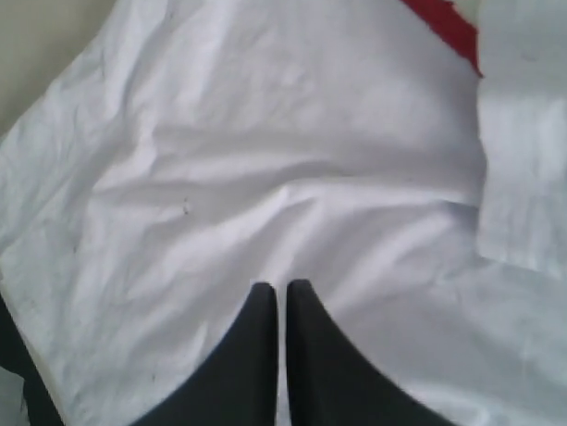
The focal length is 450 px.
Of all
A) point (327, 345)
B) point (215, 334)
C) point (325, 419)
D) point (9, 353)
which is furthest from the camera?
point (9, 353)

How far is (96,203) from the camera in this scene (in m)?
0.357

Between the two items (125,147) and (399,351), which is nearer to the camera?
(399,351)

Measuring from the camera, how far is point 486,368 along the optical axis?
0.781 ft

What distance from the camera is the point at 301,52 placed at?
276 mm

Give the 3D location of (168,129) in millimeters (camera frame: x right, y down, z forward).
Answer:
(-82, -60, 324)

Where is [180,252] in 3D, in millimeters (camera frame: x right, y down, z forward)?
(-72, 28, 322)

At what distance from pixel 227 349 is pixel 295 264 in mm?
199

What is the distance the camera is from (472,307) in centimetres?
24.0

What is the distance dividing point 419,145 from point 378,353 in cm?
11.8

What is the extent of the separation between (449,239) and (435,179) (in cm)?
3.2

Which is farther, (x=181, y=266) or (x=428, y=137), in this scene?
(x=181, y=266)

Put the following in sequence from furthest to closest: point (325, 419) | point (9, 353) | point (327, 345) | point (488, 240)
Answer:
point (9, 353) > point (488, 240) > point (327, 345) > point (325, 419)

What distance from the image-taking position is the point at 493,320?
0.773ft

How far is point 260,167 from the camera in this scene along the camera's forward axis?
0.291 m

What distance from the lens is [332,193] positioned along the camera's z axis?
0.881 feet

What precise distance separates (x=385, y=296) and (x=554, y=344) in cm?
8.2

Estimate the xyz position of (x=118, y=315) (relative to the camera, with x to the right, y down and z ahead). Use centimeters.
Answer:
(-12.6, 7.8, 35.4)

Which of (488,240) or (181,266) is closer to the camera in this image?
(488,240)

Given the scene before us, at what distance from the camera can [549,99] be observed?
0.217 meters

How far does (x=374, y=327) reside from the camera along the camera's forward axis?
262 millimetres

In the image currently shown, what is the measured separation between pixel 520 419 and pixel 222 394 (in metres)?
0.219

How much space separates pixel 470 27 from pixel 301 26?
0.097 meters
